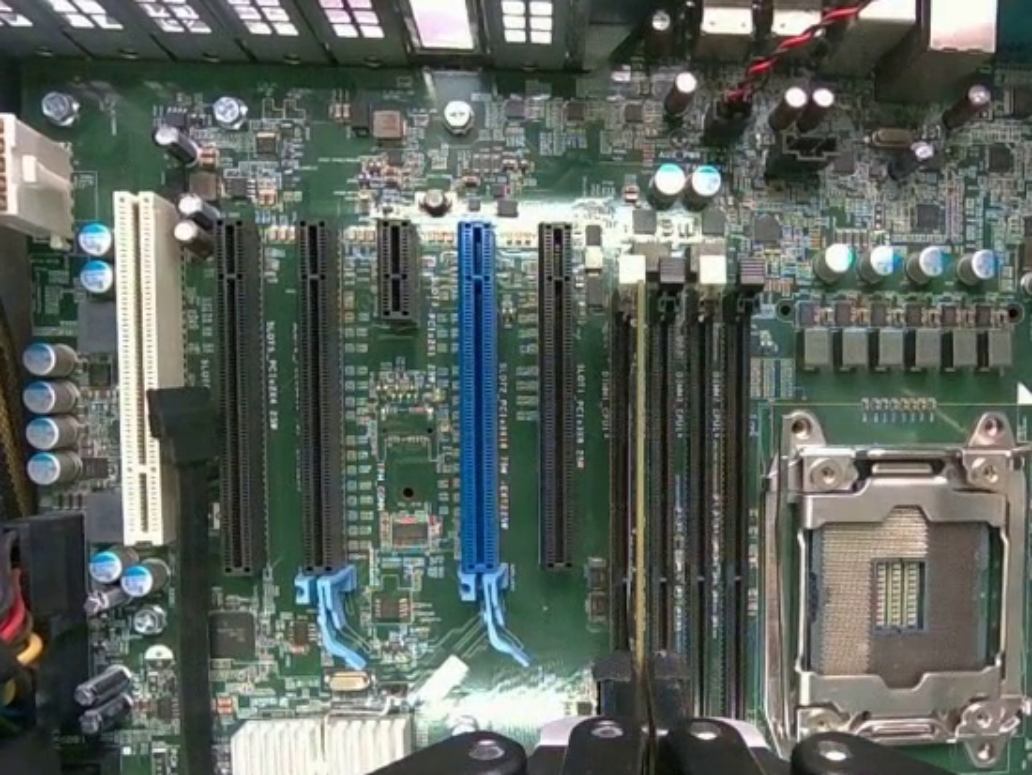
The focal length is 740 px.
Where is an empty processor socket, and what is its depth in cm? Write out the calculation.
Pixel: (903, 582)
Edges: (768, 588), (1014, 590)
Size in the image = sqrt((1014 - 768)^2 + (590 - 588)^2) = 246 px
True size ≈ 7.1 cm
Depth = focal length * true size / size in the image = 740 * 7.1 / 246 = 21.4 cm
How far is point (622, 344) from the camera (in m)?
0.20
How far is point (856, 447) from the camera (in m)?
0.20
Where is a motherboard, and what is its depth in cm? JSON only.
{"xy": [411, 404], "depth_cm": 19.7}
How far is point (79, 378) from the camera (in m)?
0.19
